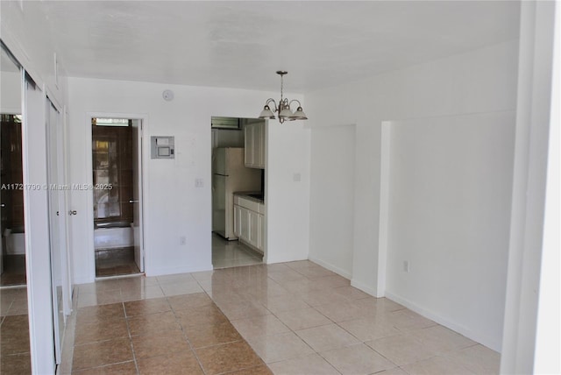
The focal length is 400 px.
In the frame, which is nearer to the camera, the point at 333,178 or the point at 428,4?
the point at 428,4

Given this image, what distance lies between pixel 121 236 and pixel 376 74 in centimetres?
507

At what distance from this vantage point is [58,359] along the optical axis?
9.41 feet

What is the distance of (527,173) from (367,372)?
2934 millimetres

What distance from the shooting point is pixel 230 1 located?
2414 mm

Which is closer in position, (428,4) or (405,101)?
(428,4)

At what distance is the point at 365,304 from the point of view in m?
4.41

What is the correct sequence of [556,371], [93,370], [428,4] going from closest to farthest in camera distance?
[556,371]
[428,4]
[93,370]

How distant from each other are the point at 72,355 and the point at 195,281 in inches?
79.2

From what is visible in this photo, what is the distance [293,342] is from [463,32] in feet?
9.19

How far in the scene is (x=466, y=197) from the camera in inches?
141

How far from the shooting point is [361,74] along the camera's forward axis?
14.6 ft

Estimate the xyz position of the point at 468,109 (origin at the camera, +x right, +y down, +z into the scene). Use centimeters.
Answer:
(161, -67, 346)

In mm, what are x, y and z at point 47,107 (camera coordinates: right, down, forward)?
(-1551, -535, 2697)

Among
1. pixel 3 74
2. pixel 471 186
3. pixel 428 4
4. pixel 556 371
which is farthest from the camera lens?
pixel 471 186

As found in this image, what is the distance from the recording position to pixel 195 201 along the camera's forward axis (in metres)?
5.51

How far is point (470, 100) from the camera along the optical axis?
344 cm

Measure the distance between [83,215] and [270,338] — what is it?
9.41 feet

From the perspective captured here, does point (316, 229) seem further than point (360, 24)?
Yes

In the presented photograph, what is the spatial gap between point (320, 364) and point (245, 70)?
297 cm

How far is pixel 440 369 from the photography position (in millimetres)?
3053

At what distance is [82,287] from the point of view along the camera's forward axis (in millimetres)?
4840

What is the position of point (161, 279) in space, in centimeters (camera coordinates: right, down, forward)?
(-154, 118, 523)
